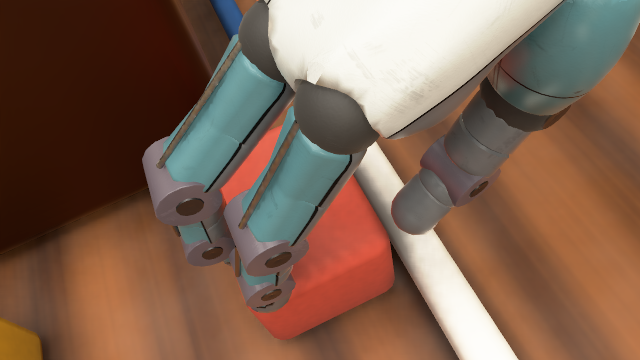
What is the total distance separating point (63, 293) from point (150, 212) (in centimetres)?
6.7

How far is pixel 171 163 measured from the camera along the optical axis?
157 mm

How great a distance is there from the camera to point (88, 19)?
0.723 feet

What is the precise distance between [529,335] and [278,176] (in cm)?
17.0

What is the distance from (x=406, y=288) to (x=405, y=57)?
179mm

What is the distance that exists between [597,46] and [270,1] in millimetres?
82

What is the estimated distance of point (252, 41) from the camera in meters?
0.130

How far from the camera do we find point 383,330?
25.5 centimetres

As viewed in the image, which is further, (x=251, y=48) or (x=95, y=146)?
(x=95, y=146)

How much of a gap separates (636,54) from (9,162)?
369mm

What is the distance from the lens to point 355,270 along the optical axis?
0.223m

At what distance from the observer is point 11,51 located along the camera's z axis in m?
0.217

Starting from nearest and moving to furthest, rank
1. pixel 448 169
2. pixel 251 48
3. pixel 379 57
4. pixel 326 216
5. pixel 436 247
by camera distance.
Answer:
pixel 379 57 → pixel 251 48 → pixel 448 169 → pixel 326 216 → pixel 436 247

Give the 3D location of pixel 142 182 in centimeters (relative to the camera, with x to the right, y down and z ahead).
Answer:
(-10.8, 0.2, 30.9)

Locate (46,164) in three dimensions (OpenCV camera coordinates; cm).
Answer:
(-14.5, -0.8, 27.0)

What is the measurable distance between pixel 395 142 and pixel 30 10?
202 mm

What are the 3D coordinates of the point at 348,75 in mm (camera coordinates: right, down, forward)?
(6, -23, 111)

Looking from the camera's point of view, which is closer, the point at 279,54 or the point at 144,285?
the point at 279,54

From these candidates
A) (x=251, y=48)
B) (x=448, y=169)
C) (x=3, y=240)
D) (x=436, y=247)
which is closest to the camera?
(x=251, y=48)

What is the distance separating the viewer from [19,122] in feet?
0.802

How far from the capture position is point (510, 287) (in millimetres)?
255

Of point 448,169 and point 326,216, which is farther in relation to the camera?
point 326,216

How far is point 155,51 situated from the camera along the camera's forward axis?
245 millimetres
